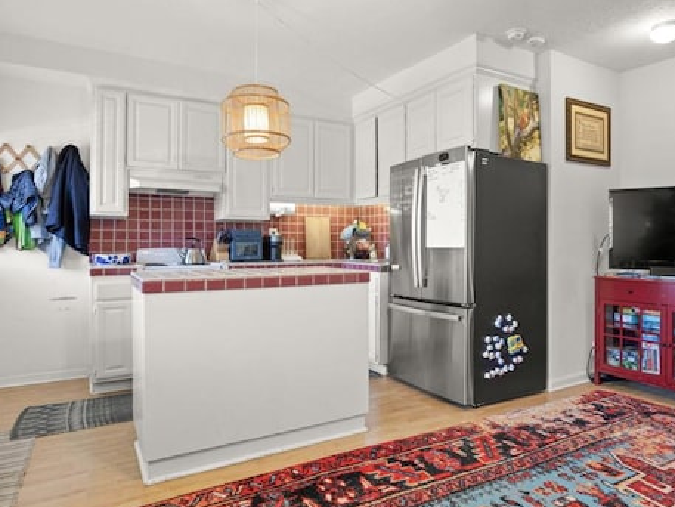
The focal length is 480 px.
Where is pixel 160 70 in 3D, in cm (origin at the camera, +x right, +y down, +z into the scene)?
(-151, -157, 409)

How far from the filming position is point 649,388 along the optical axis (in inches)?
148

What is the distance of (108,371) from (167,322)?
5.91 ft

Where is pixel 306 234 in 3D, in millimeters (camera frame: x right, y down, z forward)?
(-325, -210, 5117)

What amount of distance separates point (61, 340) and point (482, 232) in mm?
3523

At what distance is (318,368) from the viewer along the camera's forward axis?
2675 mm

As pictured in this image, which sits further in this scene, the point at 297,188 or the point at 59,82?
the point at 297,188

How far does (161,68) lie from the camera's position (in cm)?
410

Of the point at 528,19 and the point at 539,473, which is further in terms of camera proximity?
the point at 528,19

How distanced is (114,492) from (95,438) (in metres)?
0.73

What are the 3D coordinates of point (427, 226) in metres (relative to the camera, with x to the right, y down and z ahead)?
(0.68, -0.20, 3.57)

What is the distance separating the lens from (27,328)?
4.01 metres

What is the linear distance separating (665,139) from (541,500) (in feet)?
10.6

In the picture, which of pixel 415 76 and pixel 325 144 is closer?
pixel 415 76

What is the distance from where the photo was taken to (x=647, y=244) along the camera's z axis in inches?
141

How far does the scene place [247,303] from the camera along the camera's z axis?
8.05ft

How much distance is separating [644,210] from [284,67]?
126 inches

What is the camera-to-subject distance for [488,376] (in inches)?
131

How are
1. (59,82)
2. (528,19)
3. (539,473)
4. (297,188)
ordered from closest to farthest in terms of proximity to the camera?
1. (539,473)
2. (528,19)
3. (59,82)
4. (297,188)

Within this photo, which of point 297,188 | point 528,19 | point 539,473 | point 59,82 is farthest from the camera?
point 297,188

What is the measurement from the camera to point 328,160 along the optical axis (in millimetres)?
4909

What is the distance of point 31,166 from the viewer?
396 centimetres

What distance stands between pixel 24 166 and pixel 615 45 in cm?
478
